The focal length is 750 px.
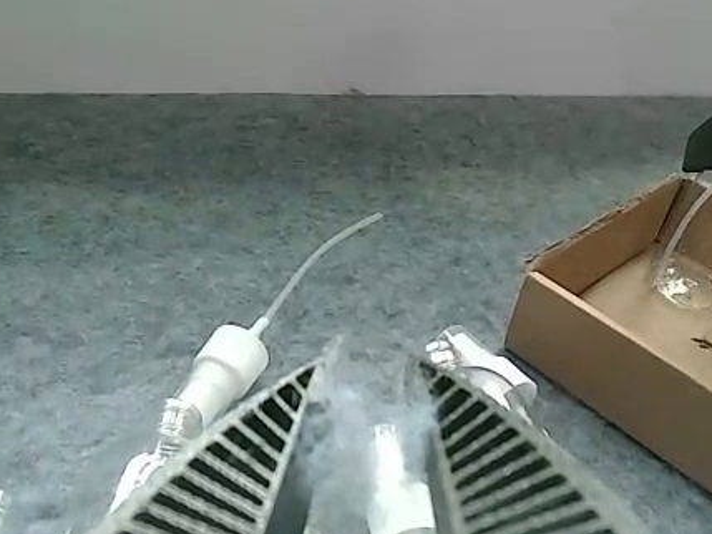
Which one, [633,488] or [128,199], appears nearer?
[633,488]

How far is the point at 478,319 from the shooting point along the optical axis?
33.5cm

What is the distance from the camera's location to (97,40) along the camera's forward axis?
0.427 metres

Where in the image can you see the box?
(639, 365)

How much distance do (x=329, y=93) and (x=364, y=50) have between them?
0.117ft

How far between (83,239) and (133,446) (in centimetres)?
11.9

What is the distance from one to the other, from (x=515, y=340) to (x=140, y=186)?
0.650 ft

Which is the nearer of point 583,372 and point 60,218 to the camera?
point 583,372

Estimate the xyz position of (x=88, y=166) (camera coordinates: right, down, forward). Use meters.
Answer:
(-0.135, -0.051, 0.383)

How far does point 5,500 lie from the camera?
23.1cm

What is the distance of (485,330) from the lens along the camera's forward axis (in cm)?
32.9

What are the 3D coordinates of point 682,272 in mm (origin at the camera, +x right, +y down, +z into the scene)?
(170, 3, 388)

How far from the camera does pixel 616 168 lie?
1.562 ft

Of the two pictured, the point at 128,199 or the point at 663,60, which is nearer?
the point at 128,199

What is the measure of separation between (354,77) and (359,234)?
16.2cm

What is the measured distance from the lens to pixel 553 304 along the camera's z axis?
0.292 meters

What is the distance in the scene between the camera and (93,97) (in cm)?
44.1

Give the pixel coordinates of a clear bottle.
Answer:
[682,274]

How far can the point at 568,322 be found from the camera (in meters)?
0.290
